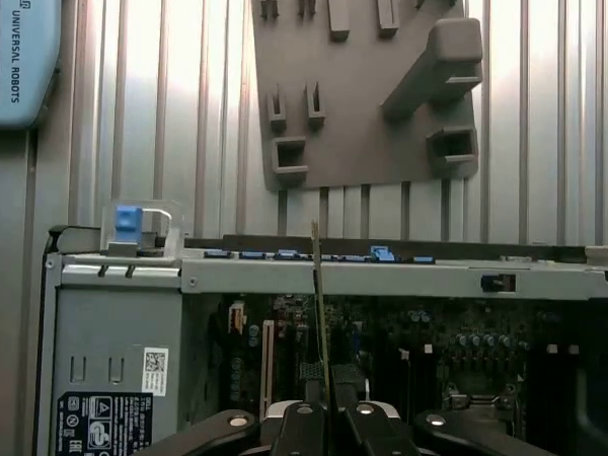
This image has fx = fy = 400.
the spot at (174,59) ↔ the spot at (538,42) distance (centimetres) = 36.3
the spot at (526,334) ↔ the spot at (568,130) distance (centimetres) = 20.9
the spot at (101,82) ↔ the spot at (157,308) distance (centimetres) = 27.1
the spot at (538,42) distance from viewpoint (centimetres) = 40.4
